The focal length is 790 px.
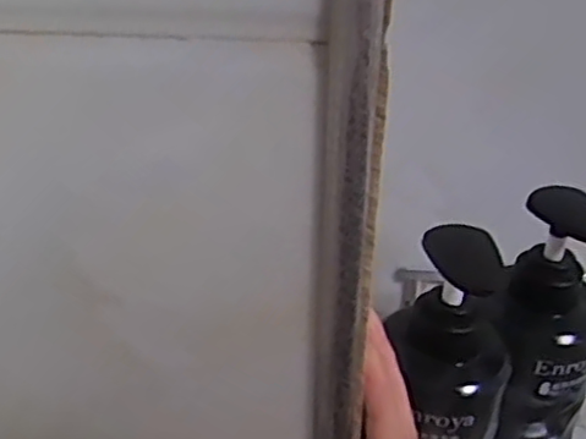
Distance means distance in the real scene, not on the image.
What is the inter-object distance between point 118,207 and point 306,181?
0.064m

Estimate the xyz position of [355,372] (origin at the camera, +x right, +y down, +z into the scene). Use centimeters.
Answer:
(2.3, 5.7, 29.6)

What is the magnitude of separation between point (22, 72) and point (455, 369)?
0.250m

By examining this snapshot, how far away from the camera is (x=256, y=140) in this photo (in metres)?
0.245

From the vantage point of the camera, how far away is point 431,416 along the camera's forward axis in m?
0.386

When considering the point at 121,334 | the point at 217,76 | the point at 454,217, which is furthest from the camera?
the point at 454,217

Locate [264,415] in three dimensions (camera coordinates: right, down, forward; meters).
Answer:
(-0.011, 0.077, 0.310)

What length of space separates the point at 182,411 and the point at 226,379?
1.02 inches

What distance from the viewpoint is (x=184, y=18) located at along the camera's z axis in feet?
0.759

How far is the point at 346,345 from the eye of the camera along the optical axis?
28.6 centimetres

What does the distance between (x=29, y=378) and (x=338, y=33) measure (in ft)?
0.600

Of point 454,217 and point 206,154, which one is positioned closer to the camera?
point 206,154

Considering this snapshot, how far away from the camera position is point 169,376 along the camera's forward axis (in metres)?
0.303

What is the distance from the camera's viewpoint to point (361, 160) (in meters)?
0.248

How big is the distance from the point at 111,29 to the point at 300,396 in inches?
6.02

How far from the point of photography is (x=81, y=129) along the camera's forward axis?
9.61 inches

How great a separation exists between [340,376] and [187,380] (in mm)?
60

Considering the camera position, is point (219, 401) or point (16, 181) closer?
point (16, 181)

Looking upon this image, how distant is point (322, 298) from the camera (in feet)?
0.901

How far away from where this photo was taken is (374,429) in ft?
1.037

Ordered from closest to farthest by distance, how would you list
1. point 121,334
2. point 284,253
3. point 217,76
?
point 217,76, point 284,253, point 121,334

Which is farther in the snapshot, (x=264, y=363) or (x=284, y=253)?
(x=264, y=363)

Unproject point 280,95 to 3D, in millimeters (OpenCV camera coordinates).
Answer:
(-4, -37, 239)
